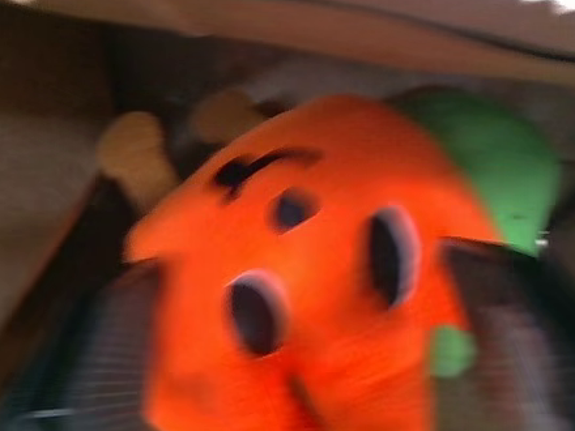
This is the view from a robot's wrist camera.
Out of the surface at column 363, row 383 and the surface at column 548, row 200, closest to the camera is the surface at column 363, row 383.
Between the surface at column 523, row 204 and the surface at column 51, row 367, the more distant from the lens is the surface at column 523, row 204.
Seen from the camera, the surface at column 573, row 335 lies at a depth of 8 cm.
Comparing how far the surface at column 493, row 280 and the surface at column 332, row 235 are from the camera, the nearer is the surface at column 493, row 280.
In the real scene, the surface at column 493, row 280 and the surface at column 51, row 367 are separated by 8 cm, point to point.
